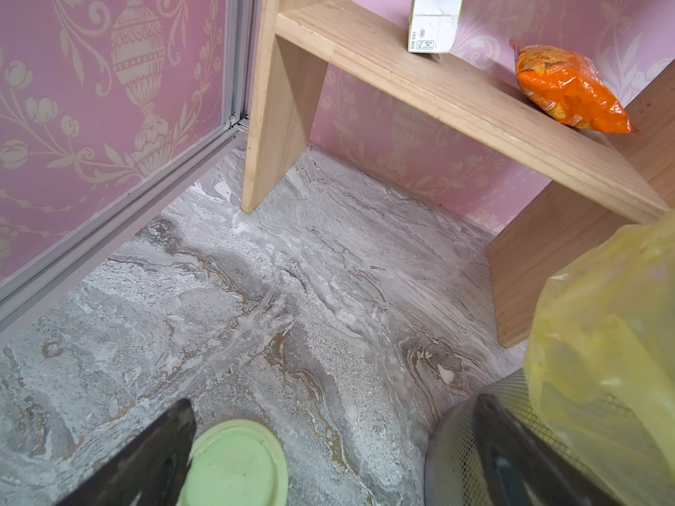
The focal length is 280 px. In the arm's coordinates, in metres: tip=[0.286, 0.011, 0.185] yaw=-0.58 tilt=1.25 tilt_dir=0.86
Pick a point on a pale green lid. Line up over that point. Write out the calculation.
Pale green lid: pixel (238, 473)
Spot straight below the gripper: (257, 478)
Error right in the image ≈ -0.014 m
Error up in the image ≈ 0.003 m
Image right, in the arm's axes = (cos(yaw), sin(yaw)) = (cos(-0.58), sin(-0.58)) = (0.836, -0.548)
Image up, in the arm's axes = (-sin(yaw), cos(yaw)) = (0.548, 0.836)
Move = error right * image right + error up * image up = -0.014 * (0.836, -0.548) + 0.003 * (0.548, 0.836) = (-0.010, 0.010) m
Goal = tip + move = (0.286, 0.011) + (-0.010, 0.010) = (0.276, 0.021) m
Length of the move = sqrt((-0.010)^2 + 0.010^2) = 0.014 m
Lined up already (within 0.02 m)? 0.014 < 0.02, so yes
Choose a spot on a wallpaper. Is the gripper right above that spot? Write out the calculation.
Wallpaper: pixel (77, 88)
Spot straight below the gripper: (257, 478)
Error right in the image ≈ -0.236 m
Error up in the image ≈ 0.271 m
Image right, in the arm's axes = (cos(yaw), sin(yaw)) = (cos(-0.58), sin(-0.58)) = (0.836, -0.548)
Image up, in the arm's axes = (-sin(yaw), cos(yaw)) = (0.548, 0.836)
Move = error right * image right + error up * image up = -0.236 * (0.836, -0.548) + 0.271 * (0.548, 0.836) = (-0.049, 0.356) m
Goal = tip + move = (0.286, 0.011) + (-0.049, 0.356) = (0.237, 0.367) m
Length of the move = sqrt((-0.049)^2 + 0.356^2) = 0.359 m
Lined up (within 0.02 m)? 0.359 >= 0.02, so no
